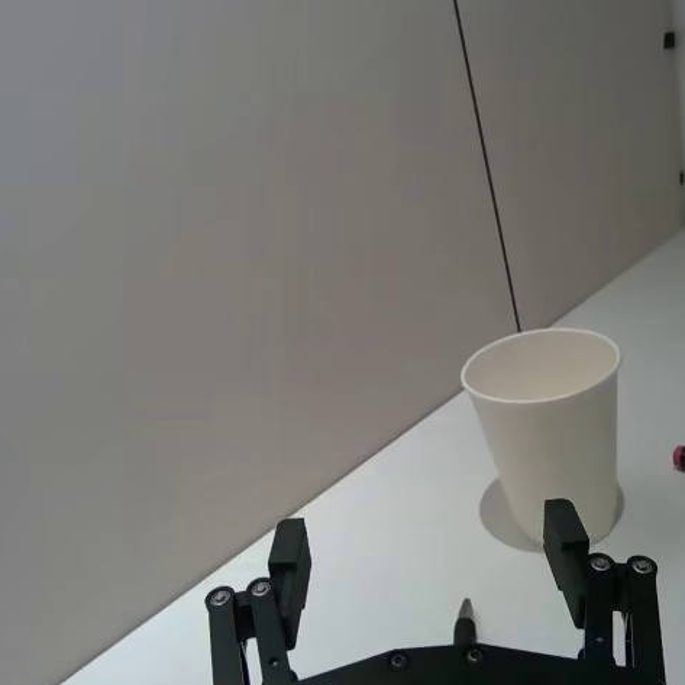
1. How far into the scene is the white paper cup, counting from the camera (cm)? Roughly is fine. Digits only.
35
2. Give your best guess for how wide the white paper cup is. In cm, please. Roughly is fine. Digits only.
7
